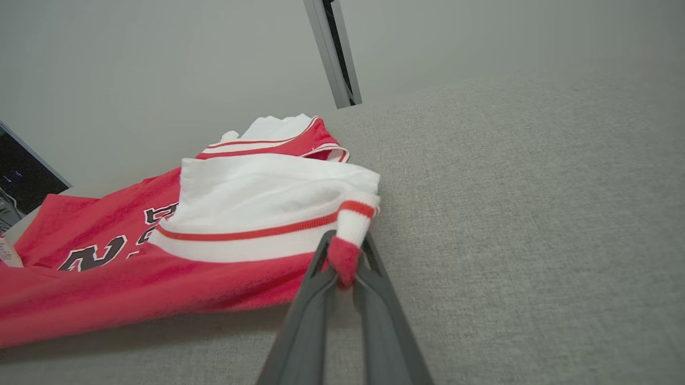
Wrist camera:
Guess how far the spot at (207, 340) is from the lens. In m, please. Roughly is fine.

It's about 0.14 metres away.

Guess how far the spot at (550, 20) is from the lens. In m, please. Roughly is fine.

It's about 0.50 metres away.

Guess how far the spot at (580, 71) is from the lens. In m, please. Roughly is fine.

It's about 0.28 metres away.

Guess how far the spot at (73, 58) is from the lens. In m, please. Roughly is fine.

It's about 0.60 metres away.

Guess how far the spot at (626, 244) is from the lens. In m, please. Roughly is fine.

It's about 0.13 metres away.

Guess how far the spot at (388, 35) is from the lens. In m, please. Roughly is fine.

It's about 0.55 metres away.

